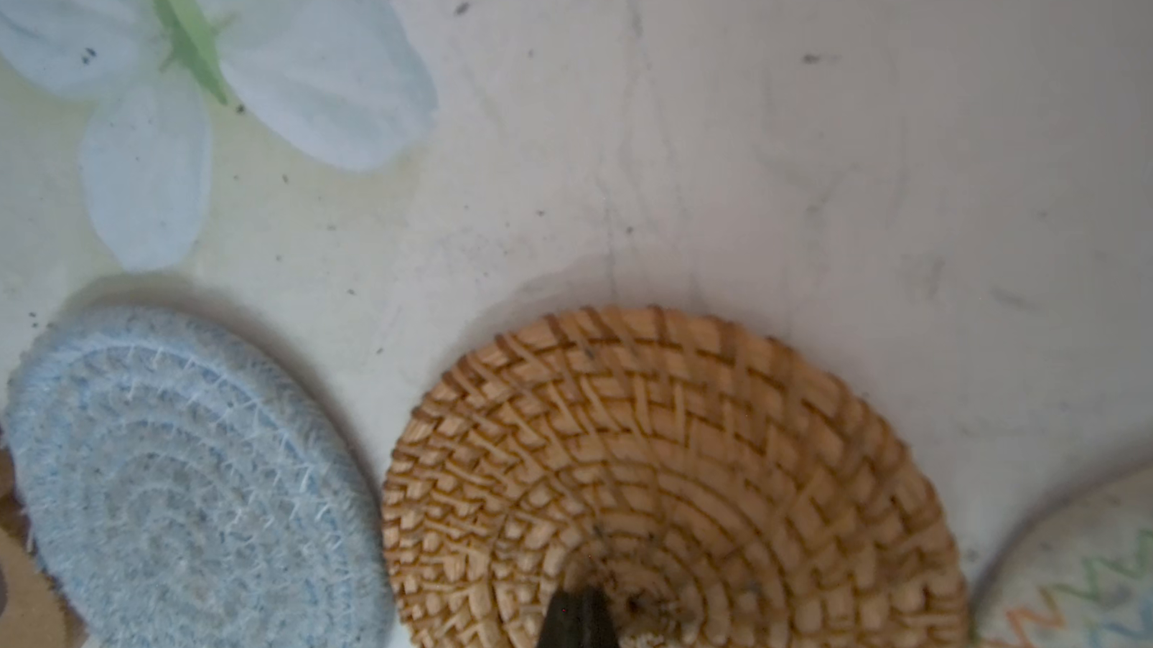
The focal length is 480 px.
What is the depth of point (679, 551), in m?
0.085
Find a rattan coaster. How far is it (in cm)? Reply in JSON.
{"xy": [676, 468], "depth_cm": 8.3}
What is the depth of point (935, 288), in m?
0.074
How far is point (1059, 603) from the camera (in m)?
0.077
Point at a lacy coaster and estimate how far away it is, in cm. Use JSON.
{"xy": [1130, 595], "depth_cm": 7.5}
